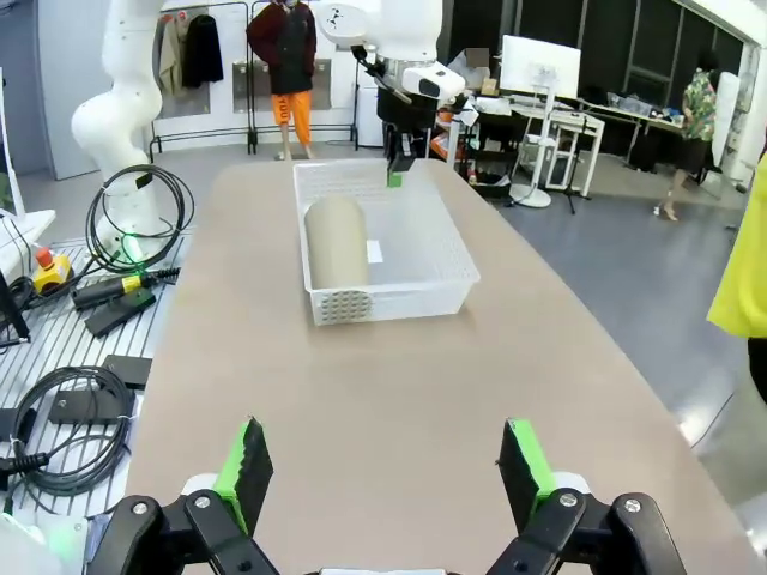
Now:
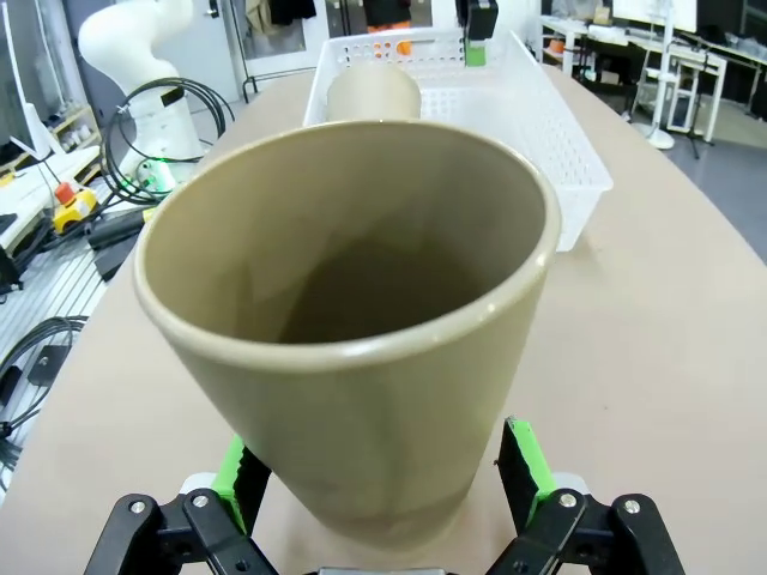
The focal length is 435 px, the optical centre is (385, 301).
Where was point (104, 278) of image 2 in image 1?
[97, 335]
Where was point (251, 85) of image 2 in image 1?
[156, 145]
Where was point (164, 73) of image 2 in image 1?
[140, 160]
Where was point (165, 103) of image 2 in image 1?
[139, 186]
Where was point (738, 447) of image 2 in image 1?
[559, 408]
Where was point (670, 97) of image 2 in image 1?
[549, 158]
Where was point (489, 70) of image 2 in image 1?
[403, 189]
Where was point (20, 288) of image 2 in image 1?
[28, 341]
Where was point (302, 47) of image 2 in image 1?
[207, 110]
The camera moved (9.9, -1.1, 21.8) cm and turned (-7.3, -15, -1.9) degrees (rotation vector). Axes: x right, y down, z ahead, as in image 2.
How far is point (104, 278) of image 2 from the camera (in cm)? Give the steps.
In image 1: (97, 335)
Lens distortion: too large to triangulate
Estimated depth ~ 58.6 cm
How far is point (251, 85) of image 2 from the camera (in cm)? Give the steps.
In image 1: (156, 145)
Lens distortion: too large to triangulate
Estimated depth ~ 378.8 cm
